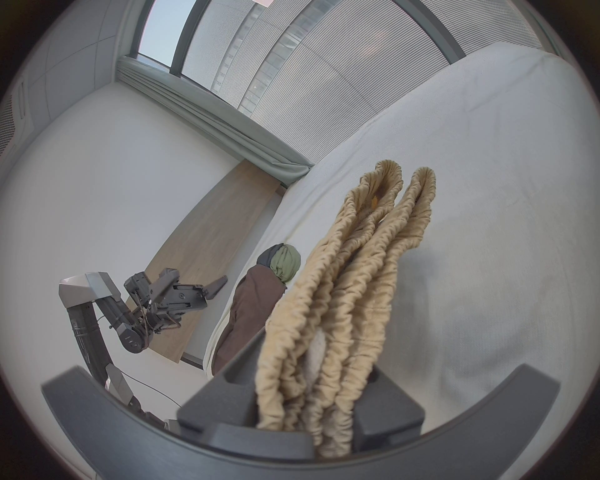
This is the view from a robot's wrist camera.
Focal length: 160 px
the surface at (160, 202) camera depth (m): 0.822
depth to the surface at (331, 167) (m): 0.782
the surface at (254, 279) range from camera (m): 0.537
Distance (the surface at (331, 167), the surface at (254, 279)) (m): 0.646
camera distance the surface at (349, 141) minus the surface at (320, 213) (m): 0.287
range to the surface at (263, 317) (m): 0.394
the surface at (413, 131) observed depth (m): 0.362
